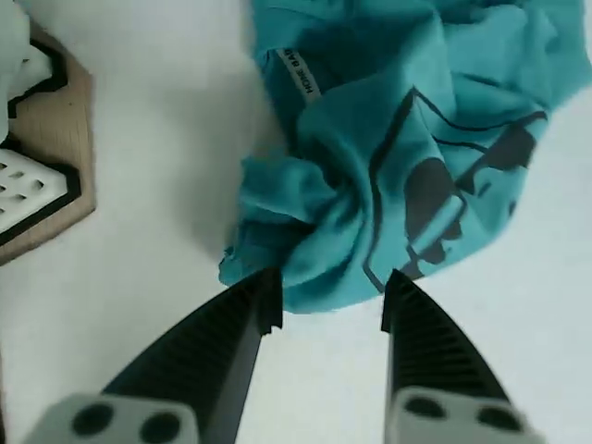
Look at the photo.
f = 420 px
- camera range to the point at (361, 399) (inches): 9.7
- line length the point at (69, 263) to the point at (78, 33) (inches): 4.3
- distance between the point at (281, 41) and the point at (361, 399) (inches): 8.0
- the point at (78, 33) range from camera (inches): 7.6
- farther object (the point at (69, 263) | the point at (549, 234)): point at (549, 234)
- the point at (577, 415)/the point at (17, 278) closer to camera: point at (17, 278)
- the point at (549, 234) ↔ the point at (577, 415) distance (inches): 5.2
